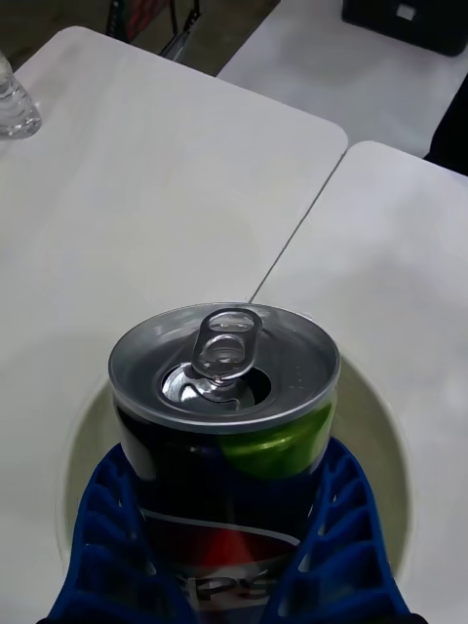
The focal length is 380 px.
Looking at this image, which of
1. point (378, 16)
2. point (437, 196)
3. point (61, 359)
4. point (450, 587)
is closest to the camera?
point (450, 587)

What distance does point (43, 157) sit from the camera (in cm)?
60.5

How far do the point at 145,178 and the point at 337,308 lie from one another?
1.128 ft

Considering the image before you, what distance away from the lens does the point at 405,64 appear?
67.93 inches

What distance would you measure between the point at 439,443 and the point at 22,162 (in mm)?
706

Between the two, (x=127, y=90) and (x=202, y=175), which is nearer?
(x=202, y=175)

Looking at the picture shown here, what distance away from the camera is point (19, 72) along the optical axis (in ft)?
2.234

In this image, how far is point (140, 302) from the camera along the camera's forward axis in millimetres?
502

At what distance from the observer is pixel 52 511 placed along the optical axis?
0.415 m

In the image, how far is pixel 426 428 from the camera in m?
0.432

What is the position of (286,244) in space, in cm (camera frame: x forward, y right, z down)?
(52.9, 7.4, -9.6)

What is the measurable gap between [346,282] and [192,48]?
1.903 m

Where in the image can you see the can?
(224, 391)

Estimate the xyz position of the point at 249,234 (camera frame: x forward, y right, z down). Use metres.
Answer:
(0.535, 0.023, -0.111)

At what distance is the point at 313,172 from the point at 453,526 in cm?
48.0

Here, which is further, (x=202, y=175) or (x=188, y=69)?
(x=188, y=69)

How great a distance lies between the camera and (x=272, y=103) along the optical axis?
24.70 inches

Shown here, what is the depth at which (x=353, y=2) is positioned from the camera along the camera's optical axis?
1840 millimetres
